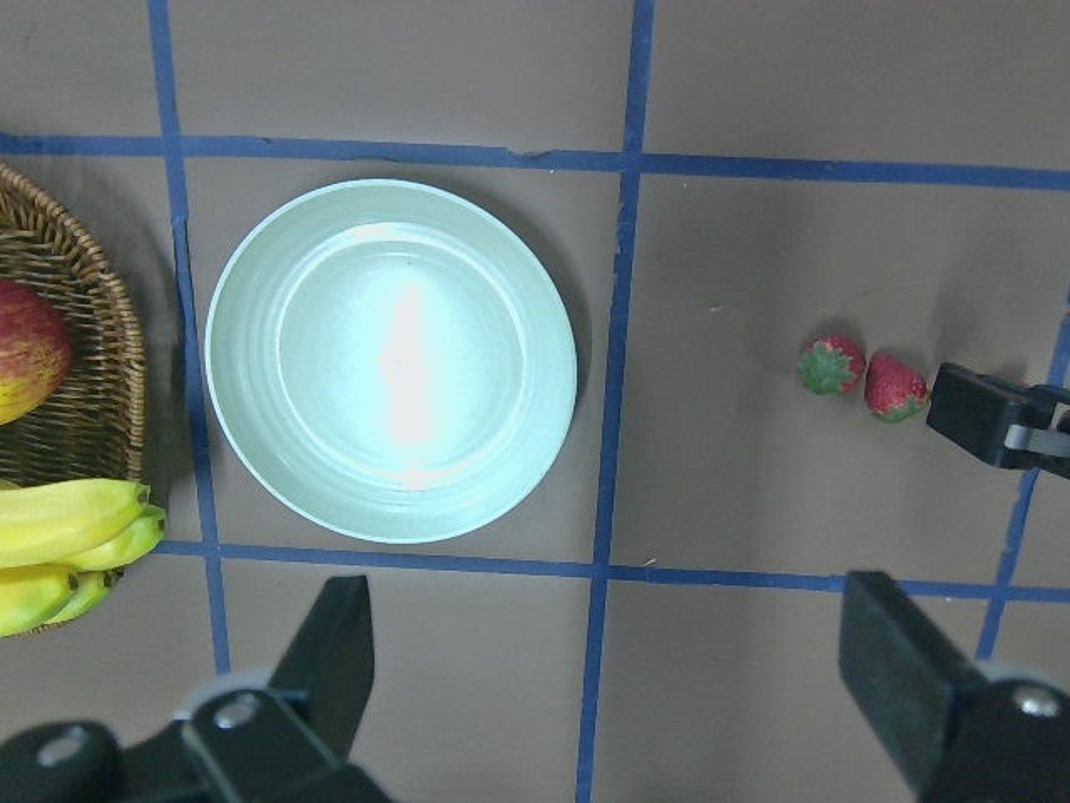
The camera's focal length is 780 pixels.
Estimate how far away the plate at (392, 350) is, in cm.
41.2
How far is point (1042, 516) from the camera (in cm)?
44.9
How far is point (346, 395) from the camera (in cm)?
43.4
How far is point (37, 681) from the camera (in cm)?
51.4
